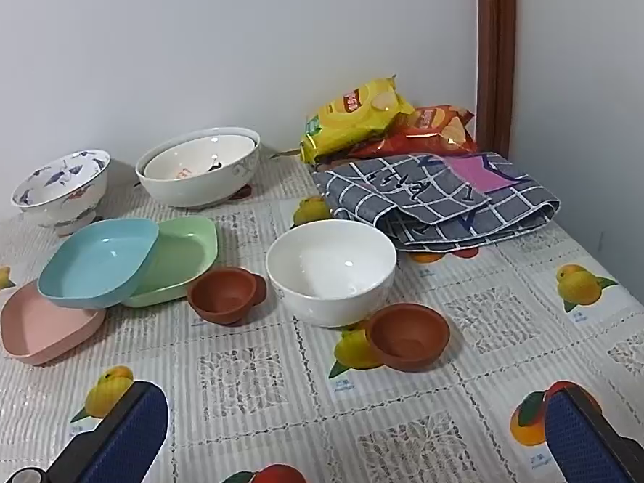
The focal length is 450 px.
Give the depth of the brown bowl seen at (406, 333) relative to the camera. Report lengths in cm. The depth is 39.9 cm.
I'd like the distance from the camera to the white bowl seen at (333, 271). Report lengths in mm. 460 mm.
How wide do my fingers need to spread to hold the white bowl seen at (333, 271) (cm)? Something like 11.8 cm.
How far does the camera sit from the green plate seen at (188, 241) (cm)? The camera is 54.8 cm from the green plate seen at (188, 241).
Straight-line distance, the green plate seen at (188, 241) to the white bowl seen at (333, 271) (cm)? Looks like 21.4 cm.
